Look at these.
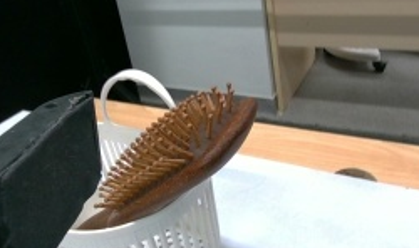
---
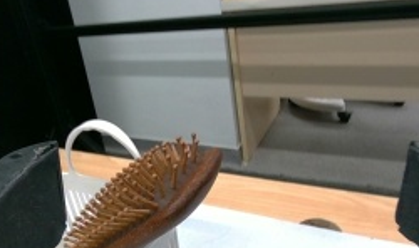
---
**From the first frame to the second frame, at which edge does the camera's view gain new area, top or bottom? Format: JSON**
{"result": "top"}

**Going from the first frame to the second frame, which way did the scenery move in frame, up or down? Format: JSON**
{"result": "down"}

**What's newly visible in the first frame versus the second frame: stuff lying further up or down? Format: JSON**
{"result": "down"}

